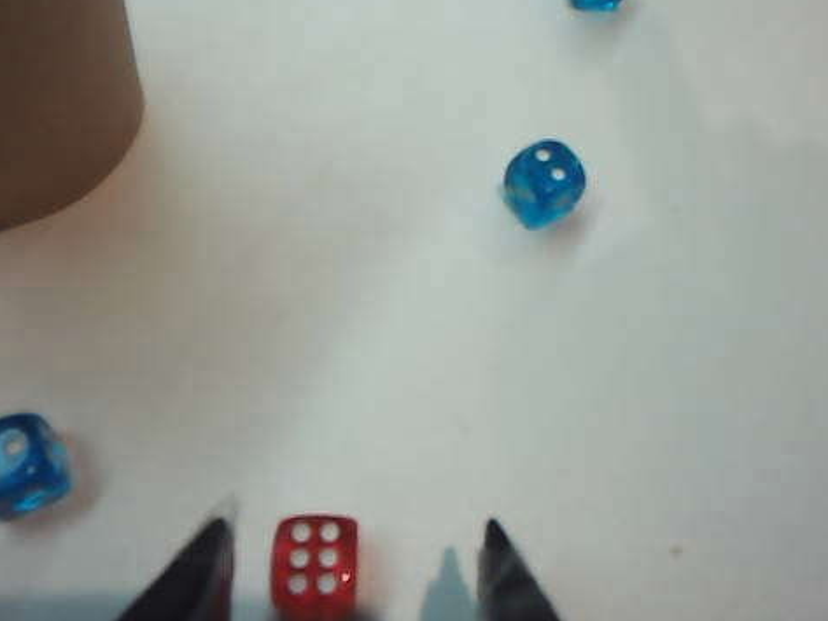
Horizontal and vertical move so the jaws point at the red die near [315, 565] (inches)?
Answer:
0.3 in to the left; 0.5 in down
Left or right: which way must the jaws travel to line up with the nearby blue die near [16, 464]?
Answer:
Left
